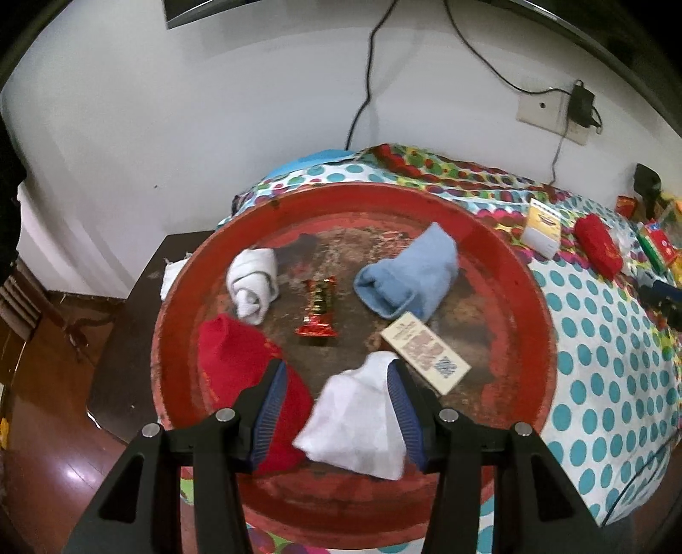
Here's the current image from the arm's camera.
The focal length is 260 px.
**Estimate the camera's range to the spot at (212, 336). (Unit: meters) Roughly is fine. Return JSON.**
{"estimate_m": 0.15}

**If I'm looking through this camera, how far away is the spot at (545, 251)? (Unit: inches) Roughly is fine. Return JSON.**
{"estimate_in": 9}

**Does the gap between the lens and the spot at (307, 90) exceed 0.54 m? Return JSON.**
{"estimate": false}

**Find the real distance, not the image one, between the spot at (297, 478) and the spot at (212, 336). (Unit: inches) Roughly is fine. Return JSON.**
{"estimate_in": 4}

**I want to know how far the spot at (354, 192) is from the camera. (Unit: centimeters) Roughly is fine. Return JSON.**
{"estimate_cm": 28}

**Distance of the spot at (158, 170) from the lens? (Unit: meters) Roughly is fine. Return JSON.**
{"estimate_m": 0.43}

